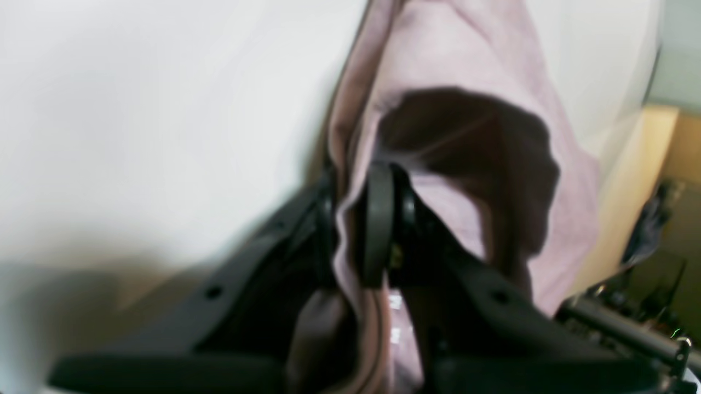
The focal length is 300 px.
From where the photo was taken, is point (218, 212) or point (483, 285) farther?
point (218, 212)

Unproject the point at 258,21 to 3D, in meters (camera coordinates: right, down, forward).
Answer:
(-0.029, -0.053, 0.088)

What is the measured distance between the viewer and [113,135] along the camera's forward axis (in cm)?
7.7

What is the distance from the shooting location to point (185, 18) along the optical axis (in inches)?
3.06

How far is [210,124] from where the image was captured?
8.9cm

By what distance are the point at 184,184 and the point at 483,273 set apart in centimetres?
8.7

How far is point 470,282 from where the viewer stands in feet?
0.223

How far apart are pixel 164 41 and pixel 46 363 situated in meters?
0.096

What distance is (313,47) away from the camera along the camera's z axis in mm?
101

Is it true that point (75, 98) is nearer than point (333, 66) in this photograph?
Yes

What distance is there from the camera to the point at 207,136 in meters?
0.090

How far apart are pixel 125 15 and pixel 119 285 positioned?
7.4cm

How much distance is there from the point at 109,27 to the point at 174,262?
66 millimetres

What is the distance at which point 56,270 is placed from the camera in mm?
78

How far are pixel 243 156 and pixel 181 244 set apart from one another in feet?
0.113

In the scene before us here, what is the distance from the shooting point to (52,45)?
0.214 feet

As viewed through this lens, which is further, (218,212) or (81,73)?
(218,212)

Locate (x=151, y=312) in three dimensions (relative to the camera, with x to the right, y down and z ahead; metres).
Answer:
(-0.066, 0.036, 0.095)

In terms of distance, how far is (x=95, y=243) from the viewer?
81 millimetres

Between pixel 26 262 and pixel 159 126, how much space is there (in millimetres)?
47

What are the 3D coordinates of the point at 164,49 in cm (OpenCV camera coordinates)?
(-5.0, -3.9, 7.7)
